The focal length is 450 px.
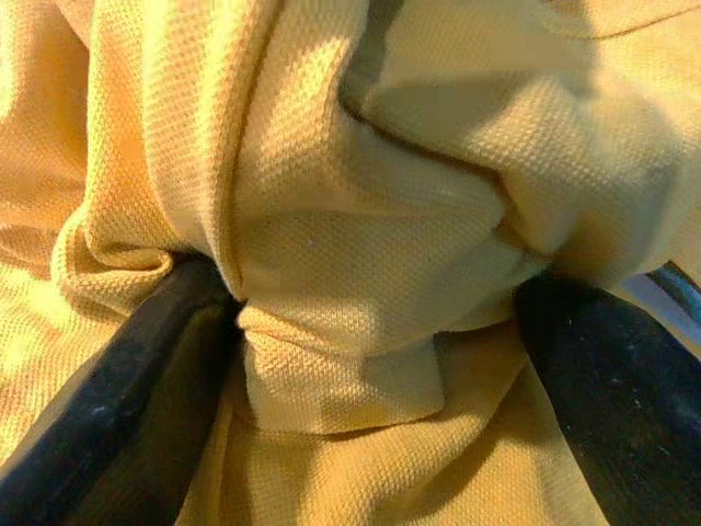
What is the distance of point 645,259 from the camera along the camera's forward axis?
0.083 meters

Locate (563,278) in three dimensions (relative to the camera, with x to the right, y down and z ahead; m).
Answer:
(0.041, 0.003, 0.089)

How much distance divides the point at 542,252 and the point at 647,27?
0.166 ft

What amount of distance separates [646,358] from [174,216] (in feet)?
0.245

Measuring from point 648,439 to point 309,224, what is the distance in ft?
0.180

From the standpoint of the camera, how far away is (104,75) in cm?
6.4

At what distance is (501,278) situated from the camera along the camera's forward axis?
8.1 cm

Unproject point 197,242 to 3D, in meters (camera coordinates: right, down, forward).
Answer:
(-0.026, -0.003, 0.073)

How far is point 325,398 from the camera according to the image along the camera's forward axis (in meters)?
0.081

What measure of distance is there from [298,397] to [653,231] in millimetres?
69

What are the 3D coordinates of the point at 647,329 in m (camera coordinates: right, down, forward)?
(0.047, 0.010, 0.071)

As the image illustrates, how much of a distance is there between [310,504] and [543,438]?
0.161ft

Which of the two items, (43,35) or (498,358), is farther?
(498,358)

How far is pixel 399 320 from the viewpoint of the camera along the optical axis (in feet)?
0.237

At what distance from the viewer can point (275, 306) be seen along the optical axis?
7.4 centimetres

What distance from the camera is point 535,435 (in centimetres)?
9.3

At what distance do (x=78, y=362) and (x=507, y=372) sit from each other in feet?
0.283

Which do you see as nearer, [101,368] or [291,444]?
[101,368]

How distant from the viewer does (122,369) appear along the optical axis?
0.062m

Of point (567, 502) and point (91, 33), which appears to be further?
point (567, 502)

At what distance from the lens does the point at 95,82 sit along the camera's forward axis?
0.065 m
